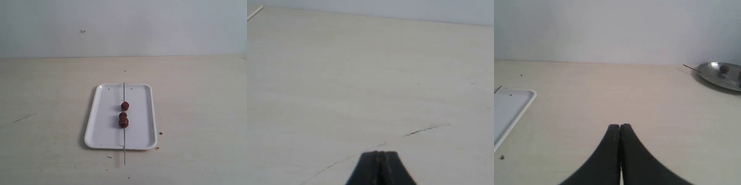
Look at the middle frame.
| the spot at pixel (347,5) observed depth | 67 cm |
| 3D dist the thin dark scratch @ (429,128) to the spot at pixel (379,89) | 11 cm |
| the spot at pixel (379,89) camera range | 46 cm |
| camera distance the spot at pixel (419,8) minus the spot at pixel (289,141) | 28 cm |
